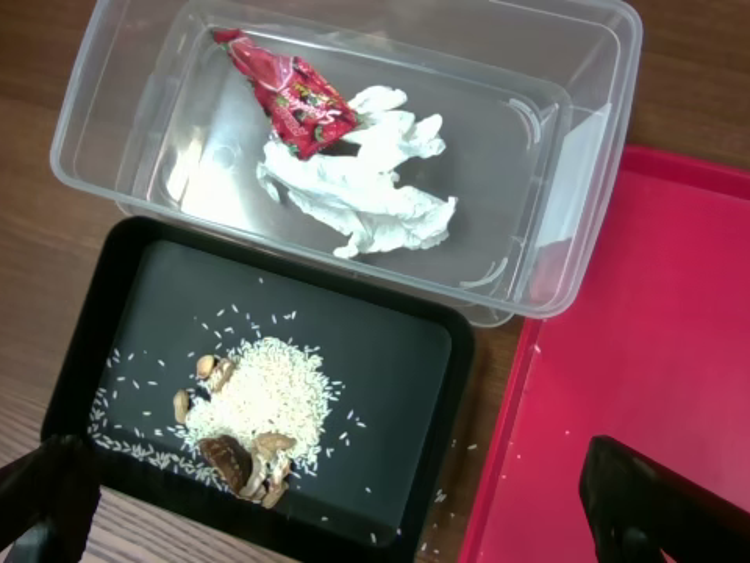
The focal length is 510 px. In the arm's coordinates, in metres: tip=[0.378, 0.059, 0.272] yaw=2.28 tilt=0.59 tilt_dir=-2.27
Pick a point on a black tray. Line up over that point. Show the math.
Black tray: at (174, 276)
Going straight down, the gripper lands at: (379, 378)
Offset right in the picture ≈ -0.160 m
Offset up in the picture ≈ 0.075 m
Picture right, in the arm's axes = (cos(yaw), sin(yaw)) = (cos(2.28), sin(2.28)) = (-0.651, 0.759)
Picture up, in the arm's axes = (-sin(yaw), cos(yaw)) = (-0.759, -0.651)
Move = offset right * picture right + offset up * picture up = -0.160 * (-0.651, 0.759) + 0.075 * (-0.759, -0.651) = (0.047, -0.170) m
New position = tip + move = (0.378, 0.059) + (0.047, -0.170) = (0.425, -0.111) m
Length of the move = sqrt(0.047^2 + (-0.170)^2) = 0.176 m
Lined up before the move (within 0.02 m)? 0.176 >= 0.02, so no
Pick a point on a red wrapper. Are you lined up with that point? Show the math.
Red wrapper: at (313, 118)
Going straight down, the gripper lands at: (379, 378)
Offset right in the picture ≈ -0.048 m
Offset up in the picture ≈ 0.185 m
Picture right, in the arm's axes = (cos(yaw), sin(yaw)) = (cos(2.28), sin(2.28)) = (-0.651, 0.759)
Picture up, in the arm's axes = (-sin(yaw), cos(yaw)) = (-0.759, -0.651)
Move = offset right * picture right + offset up * picture up = -0.048 * (-0.651, 0.759) + 0.185 * (-0.759, -0.651) = (-0.109, -0.157) m
New position = tip + move = (0.378, 0.059) + (-0.109, -0.157) = (0.269, -0.098) m
Length of the move = sqrt((-0.109)^2 + (-0.157)^2) = 0.191 m
Lined up (within 0.02 m)? 0.191 >= 0.02, so no
